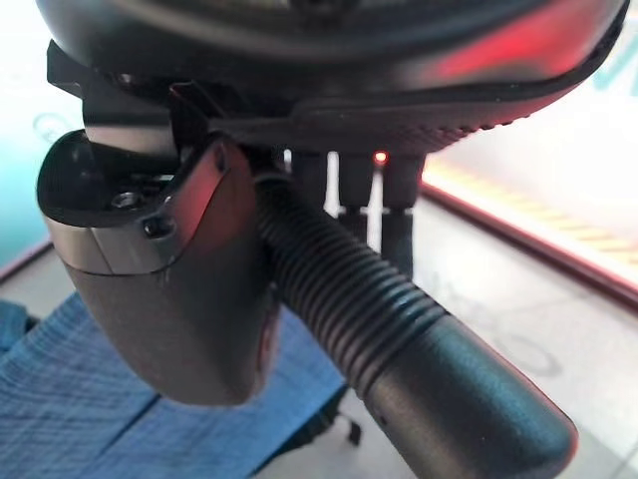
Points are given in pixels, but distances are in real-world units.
how far is it the spot at 581,68 to the spot at 399,429
Use a full sentence. -> The actual distance between the spot at 581,68 and the spot at 399,429 is close to 3.0 in.
Estimate, in the real 3D scene, the distance from the spot at 251,103 to the spot at 291,171. Use a full sentence. -> Measured in 3D, the distance from the spot at 251,103 to the spot at 291,171 is 1.9 in.
depth of the spot at 581,68
Use a full sentence. -> From the lens, the spot at 581,68 is about 2.1 in away.
I'm trying to tell which is farther from the camera, the spot at 291,171 or the spot at 251,103. Use a full sentence. -> Measured from the camera, the farther of the spot at 291,171 and the spot at 251,103 is the spot at 291,171.
Compute the depth of the spot at 156,198 in camera coordinates. Use a full sentence. -> The spot at 156,198 appears at a camera distance of 2.2 in.
